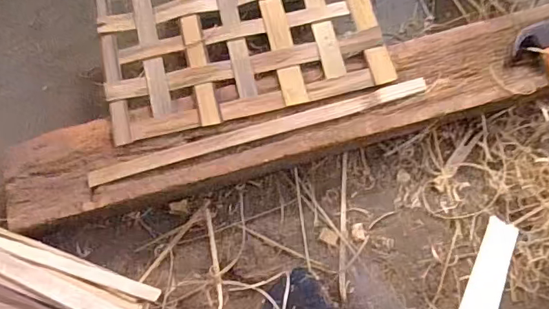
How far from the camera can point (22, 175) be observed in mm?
554

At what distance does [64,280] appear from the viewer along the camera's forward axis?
19.31 inches

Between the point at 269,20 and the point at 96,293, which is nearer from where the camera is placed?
the point at 96,293

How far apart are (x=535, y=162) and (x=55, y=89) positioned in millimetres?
648

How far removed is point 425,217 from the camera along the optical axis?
0.571 meters

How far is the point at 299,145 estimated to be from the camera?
55.5 centimetres

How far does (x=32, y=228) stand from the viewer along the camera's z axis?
1.755 feet

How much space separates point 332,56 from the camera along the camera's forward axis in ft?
1.911

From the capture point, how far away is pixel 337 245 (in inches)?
22.01

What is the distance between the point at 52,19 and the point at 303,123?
40.6 centimetres

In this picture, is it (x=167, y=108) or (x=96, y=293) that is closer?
(x=96, y=293)

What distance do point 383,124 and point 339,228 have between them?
0.137 meters

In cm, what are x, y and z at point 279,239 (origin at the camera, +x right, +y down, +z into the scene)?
(0.5, 10.3, 56.6)

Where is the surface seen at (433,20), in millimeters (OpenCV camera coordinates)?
(220, -186, 643)

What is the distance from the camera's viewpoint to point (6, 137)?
62.9 cm

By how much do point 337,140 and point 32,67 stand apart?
44.3 cm

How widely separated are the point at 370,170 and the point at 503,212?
164 mm

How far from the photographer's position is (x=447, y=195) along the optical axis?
1.890 ft

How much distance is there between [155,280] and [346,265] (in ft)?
0.751

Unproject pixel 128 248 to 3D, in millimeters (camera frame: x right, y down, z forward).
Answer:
(-179, 115, 571)
